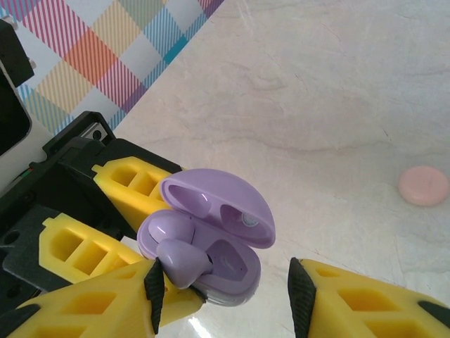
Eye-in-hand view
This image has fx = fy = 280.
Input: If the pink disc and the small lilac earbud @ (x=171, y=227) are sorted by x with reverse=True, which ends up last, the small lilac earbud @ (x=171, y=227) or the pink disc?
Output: The small lilac earbud
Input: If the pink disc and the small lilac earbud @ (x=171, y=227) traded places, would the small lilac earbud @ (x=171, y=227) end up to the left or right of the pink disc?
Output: Right
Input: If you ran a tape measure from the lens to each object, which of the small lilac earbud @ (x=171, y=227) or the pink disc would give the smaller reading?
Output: The small lilac earbud
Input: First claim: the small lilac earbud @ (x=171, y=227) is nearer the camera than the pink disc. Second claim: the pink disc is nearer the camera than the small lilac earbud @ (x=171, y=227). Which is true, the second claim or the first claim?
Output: The first claim
